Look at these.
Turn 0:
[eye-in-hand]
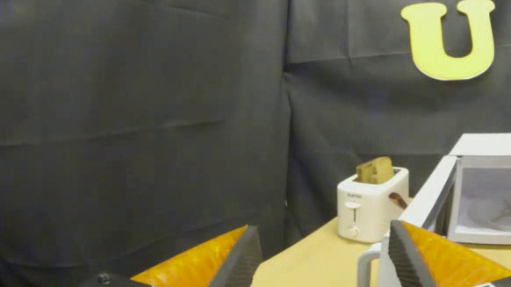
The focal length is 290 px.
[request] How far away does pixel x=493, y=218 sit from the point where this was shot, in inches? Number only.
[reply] 18.2
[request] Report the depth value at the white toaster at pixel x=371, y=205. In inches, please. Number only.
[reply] 23.8
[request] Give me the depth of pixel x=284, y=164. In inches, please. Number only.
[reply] 45.0
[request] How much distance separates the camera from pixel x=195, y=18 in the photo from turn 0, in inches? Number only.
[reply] 32.4
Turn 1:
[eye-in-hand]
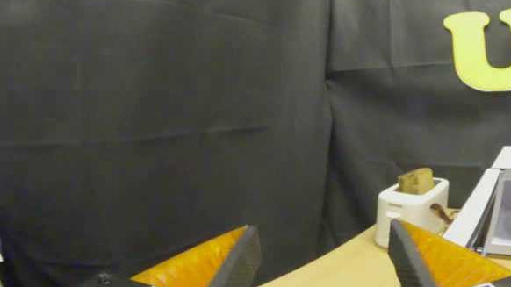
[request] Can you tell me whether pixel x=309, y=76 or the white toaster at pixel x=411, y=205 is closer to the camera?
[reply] white toaster at pixel x=411, y=205
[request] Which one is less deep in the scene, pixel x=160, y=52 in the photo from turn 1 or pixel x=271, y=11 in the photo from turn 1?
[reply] pixel x=160, y=52 in the photo from turn 1
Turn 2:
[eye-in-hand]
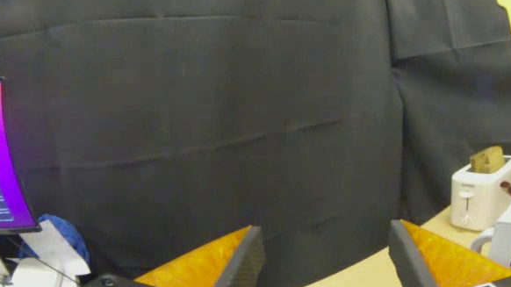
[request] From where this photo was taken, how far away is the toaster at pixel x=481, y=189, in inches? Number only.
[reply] 19.4
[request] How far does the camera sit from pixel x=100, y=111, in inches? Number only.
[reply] 26.7
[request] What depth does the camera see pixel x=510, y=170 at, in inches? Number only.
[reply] 20.0
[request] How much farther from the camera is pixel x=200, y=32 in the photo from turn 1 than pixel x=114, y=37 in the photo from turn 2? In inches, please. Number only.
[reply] 4.1
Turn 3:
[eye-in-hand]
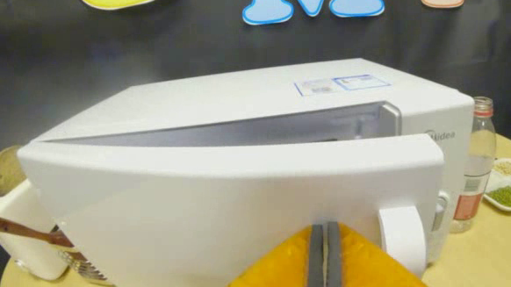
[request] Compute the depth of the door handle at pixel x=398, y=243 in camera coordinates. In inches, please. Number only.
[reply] 4.9
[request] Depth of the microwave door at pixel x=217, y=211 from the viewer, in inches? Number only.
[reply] 6.2
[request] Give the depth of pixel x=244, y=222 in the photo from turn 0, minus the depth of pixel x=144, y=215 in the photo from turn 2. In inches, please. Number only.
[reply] 10.8
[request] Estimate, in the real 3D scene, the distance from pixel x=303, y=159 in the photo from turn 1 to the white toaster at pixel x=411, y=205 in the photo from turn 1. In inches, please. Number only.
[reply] 20.7
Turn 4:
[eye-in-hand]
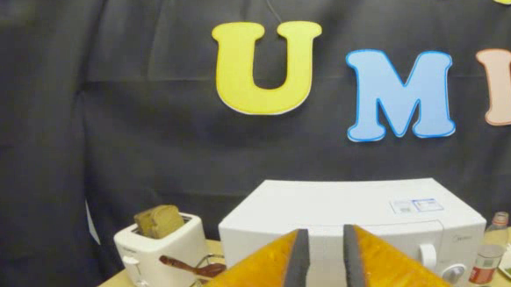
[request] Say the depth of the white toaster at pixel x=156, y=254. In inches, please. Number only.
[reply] 20.4
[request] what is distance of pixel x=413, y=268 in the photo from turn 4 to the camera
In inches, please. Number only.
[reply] 3.6
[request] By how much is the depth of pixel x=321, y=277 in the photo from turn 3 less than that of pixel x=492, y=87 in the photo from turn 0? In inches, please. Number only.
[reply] 22.2
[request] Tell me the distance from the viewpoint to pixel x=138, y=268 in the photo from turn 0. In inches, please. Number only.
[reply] 28.7
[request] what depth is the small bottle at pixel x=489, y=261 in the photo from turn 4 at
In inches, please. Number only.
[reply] 14.6
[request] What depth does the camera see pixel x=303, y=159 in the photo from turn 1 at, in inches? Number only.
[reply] 41.2
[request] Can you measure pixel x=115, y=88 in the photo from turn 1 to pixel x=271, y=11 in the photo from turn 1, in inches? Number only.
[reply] 24.4
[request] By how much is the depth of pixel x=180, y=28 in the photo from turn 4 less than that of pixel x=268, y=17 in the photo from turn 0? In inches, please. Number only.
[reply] 6.3
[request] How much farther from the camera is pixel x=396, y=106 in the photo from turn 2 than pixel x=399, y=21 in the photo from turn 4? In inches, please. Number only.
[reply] 10.3
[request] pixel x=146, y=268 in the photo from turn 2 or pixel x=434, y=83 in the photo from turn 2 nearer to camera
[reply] pixel x=146, y=268 in the photo from turn 2
